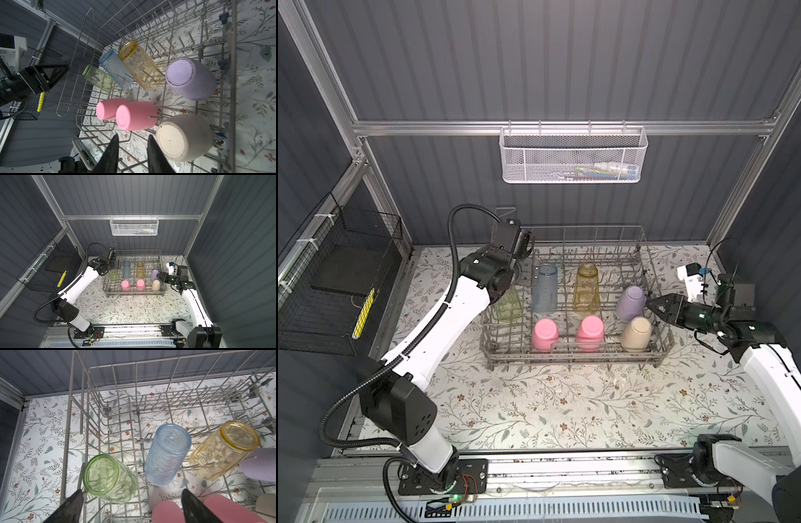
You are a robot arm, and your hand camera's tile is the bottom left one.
The actual distance between the spot at pixel (x=47, y=362) and the spot at pixel (x=154, y=351) is close to 0.358 m.
From the lens, the spot at pixel (x=122, y=358) is about 0.371 m away.
Looking through the camera, the spot at pixel (x=40, y=374) is about 0.376 m away.
A string stretched from the spot at pixel (x=40, y=374) to the spot at pixel (x=145, y=454) would measure 0.467 m.
In the real scene, the spot at pixel (x=226, y=402) and the spot at pixel (x=122, y=358) are separated by 0.380 m, point to point.
The scene depth at the spot at pixel (x=47, y=362) is 0.340 m.
